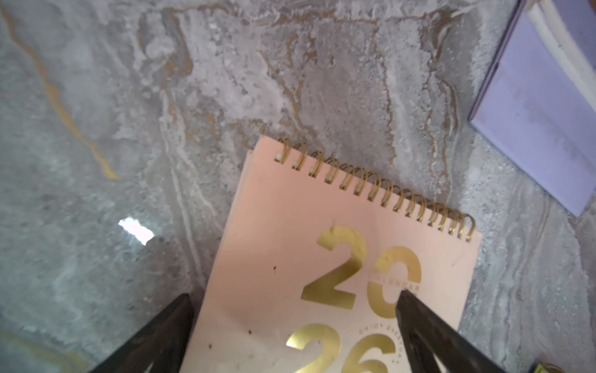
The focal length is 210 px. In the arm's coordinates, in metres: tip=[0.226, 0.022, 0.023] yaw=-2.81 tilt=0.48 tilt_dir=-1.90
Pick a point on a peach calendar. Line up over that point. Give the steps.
Peach calendar: pixel (290, 241)
Where the gripper would land: (296, 301)
Offset right in the picture ≈ -0.002 m
Offset up in the picture ≈ 0.026 m
Picture right, in the arm's axes = (cos(yaw), sin(yaw)) = (cos(-2.81), sin(-2.81)) = (-0.946, -0.326)
Picture up, in the arm's axes = (-sin(yaw), cos(yaw)) = (0.326, -0.946)
Move = offset right × picture right + offset up × picture up = -0.002 × (-0.946, -0.326) + 0.026 × (0.326, -0.946) = (0.010, -0.024) m
New position = tip + move = (0.226, 0.022) + (0.010, -0.024) = (0.236, -0.002) m
Distance to move = √(0.010² + (-0.024)²) = 0.026 m
Lined up already (within 0.02 m)? 0.026 ≥ 0.02, so no
